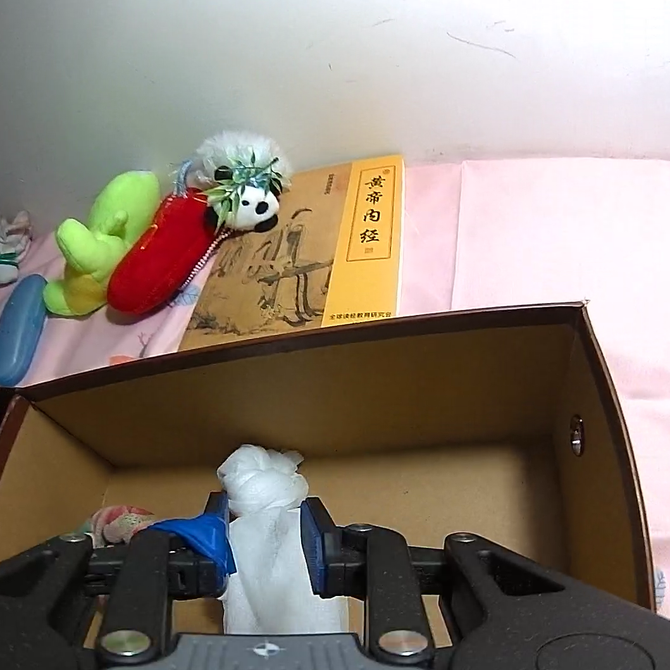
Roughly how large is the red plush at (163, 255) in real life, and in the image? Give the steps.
Physical span ≈ 14.1 cm
Edge pixels: (123, 312), (205, 197)
Span in the image = √((205 - 123)² + (312 - 197)²) = 141 px
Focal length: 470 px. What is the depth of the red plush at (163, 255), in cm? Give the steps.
Depth = focal length · physical span / span in the image = 470 · 14.1 / 141 = 47.0 cm
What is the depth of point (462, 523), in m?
0.239
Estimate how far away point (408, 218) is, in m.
0.391
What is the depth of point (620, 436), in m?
0.132
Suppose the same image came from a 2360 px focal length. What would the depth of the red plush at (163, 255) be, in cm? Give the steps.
Depth = focal length · physical span / span in the image = 2360 · 14.1 / 141 = 236.0 cm
